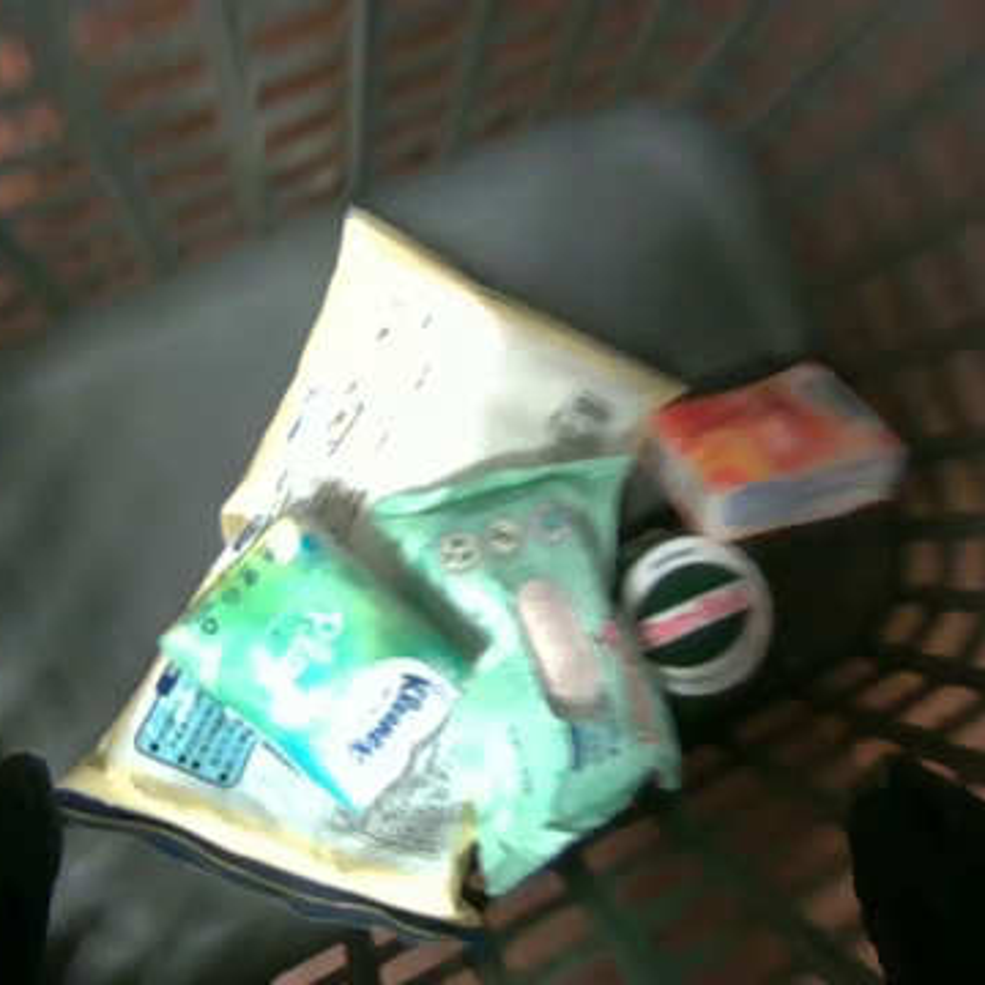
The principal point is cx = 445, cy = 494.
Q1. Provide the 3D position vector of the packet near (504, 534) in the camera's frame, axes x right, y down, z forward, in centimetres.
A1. [1.8, 1.3, 28.0]

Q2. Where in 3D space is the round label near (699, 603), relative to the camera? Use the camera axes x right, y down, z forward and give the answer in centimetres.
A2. [9.0, 3.9, 31.7]

